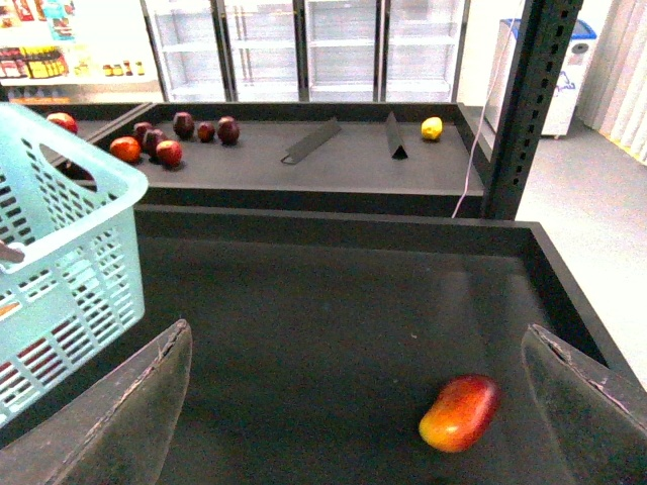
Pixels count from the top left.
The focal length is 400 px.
camera-to-yellow fruit located at (433, 127) distance - 129.1 cm
the spot at (74, 420) z-depth - 6.6 cm
distance the yellow fruit located at (433, 127) to the black post located at (527, 101) - 65.7 cm
the elongated orange-red fruit located at (459, 412) z distance from camera - 45.5 cm
depth of the black post located at (527, 101) - 65.1 cm
farther target (the spot at (463, 255), the basket located at (60, 253)) - The spot at (463, 255)
nearer of the spot at (158, 109) and the spot at (110, 312) - The spot at (110, 312)
